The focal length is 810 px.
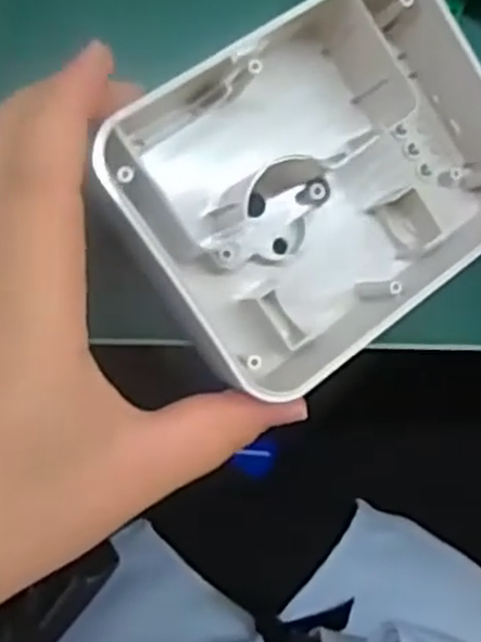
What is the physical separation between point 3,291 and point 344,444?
371mm

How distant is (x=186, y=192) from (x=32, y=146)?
2.55 inches

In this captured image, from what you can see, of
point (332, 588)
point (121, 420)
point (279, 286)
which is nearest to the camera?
point (121, 420)

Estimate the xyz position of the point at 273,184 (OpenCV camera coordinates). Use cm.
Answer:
(1.2, -4.8, 27.9)

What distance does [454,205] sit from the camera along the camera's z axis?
29.8cm

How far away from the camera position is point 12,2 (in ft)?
0.975

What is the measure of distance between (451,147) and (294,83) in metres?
0.065

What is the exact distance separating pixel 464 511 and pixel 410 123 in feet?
1.049

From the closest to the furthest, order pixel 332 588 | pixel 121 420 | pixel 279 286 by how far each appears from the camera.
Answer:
pixel 121 420
pixel 279 286
pixel 332 588

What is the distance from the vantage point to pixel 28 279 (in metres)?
0.216

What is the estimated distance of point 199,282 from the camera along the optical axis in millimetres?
273

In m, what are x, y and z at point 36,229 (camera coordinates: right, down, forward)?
(-0.052, -0.024, 0.216)

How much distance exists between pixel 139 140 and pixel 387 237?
0.307 feet

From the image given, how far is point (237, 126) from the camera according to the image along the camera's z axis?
0.278 m

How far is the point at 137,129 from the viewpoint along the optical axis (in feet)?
0.867

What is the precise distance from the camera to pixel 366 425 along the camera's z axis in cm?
54.8

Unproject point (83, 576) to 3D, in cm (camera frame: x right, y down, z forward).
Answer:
(-5.0, 8.2, 27.8)

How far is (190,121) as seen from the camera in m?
0.272

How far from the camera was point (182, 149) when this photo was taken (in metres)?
0.271

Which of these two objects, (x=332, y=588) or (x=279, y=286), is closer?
(x=279, y=286)

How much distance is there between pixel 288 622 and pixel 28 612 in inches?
5.39
